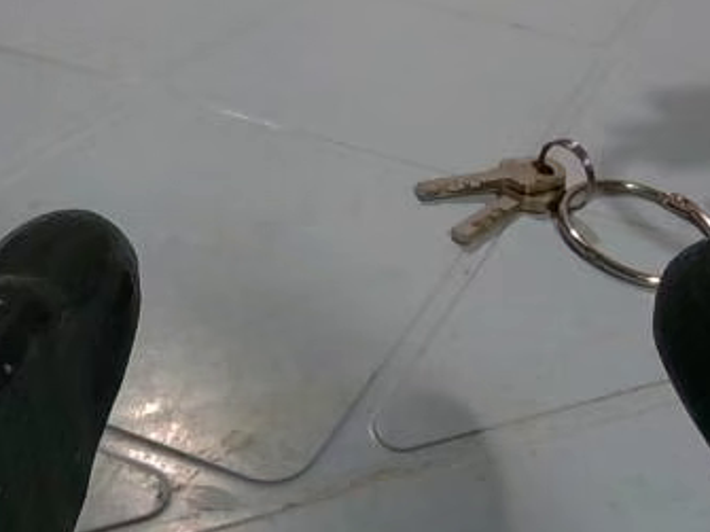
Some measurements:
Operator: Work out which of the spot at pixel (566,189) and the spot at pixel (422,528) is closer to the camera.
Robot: The spot at pixel (422,528).
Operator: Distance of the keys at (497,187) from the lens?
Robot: 229mm.
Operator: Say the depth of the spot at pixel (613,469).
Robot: 163mm.
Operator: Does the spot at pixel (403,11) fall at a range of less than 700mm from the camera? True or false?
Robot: True.
